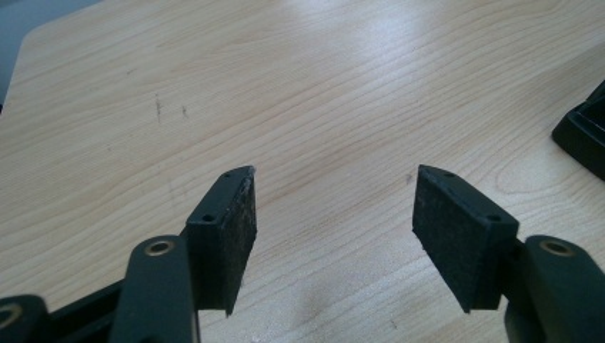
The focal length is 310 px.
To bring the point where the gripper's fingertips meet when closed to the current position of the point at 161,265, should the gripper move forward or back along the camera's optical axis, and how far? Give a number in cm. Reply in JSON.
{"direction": "back", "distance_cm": 5.2}

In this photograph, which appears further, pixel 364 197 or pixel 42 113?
pixel 42 113

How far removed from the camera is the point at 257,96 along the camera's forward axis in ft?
0.789

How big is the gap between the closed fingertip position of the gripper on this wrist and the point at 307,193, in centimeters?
6.9

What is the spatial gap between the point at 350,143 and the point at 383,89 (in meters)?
0.053

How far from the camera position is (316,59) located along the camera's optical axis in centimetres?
25.4

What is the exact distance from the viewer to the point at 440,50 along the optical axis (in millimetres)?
230

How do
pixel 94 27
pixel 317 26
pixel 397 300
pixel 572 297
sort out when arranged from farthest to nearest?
pixel 94 27 → pixel 317 26 → pixel 397 300 → pixel 572 297

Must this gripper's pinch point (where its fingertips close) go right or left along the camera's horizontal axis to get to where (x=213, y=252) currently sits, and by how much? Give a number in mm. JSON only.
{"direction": "left", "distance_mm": 31}

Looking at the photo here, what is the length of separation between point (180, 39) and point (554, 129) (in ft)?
1.058

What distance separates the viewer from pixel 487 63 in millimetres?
213

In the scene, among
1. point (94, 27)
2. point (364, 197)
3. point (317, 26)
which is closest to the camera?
point (364, 197)

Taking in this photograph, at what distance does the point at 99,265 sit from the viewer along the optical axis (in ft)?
0.593

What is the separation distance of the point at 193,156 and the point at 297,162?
0.076 meters

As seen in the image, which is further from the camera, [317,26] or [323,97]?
[317,26]

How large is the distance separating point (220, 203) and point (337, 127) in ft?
0.456

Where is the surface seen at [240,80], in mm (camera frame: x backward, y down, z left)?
(-256, -75, 52)

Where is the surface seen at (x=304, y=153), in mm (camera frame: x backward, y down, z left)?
(-199, -11, -1)

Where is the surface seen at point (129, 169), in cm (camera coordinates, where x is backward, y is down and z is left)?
(-22.2, -0.1, 12.5)

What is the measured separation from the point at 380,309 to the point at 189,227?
10.4 centimetres

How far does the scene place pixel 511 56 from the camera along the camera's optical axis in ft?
0.699

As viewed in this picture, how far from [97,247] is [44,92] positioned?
0.721ft

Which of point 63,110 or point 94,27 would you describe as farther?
point 94,27

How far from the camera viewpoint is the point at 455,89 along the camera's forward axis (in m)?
0.206

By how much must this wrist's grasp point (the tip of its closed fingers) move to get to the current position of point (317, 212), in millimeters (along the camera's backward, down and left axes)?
(-60, 15, 2)

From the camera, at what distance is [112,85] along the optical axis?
11.47 inches

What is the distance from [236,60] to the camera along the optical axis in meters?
0.274
